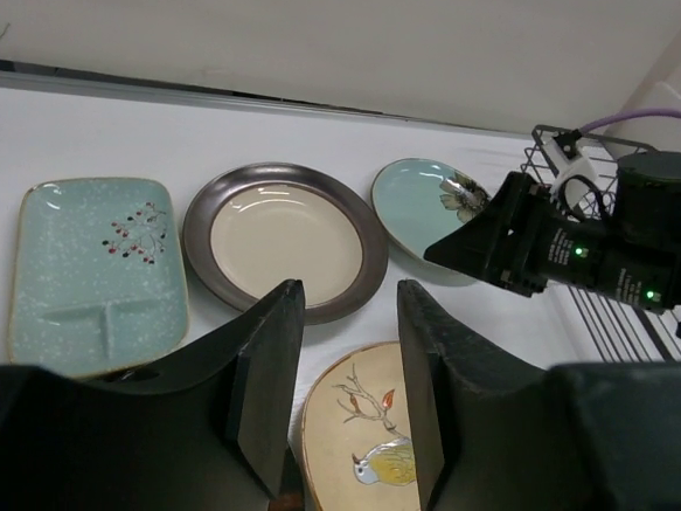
**Relative to the gripper, how far over to the left or right is the plate near [99, 285]? A rough figure will do. Reply in plain English.**
Taken left-right from the claw, the plate near [99, 285] is located 238 mm to the left.

**Estimate how far from the lens the plate near [99, 285] is. A rough figure will do. Reply in plain English.**
The distance between the lens and the plate near [99, 285] is 416 mm.

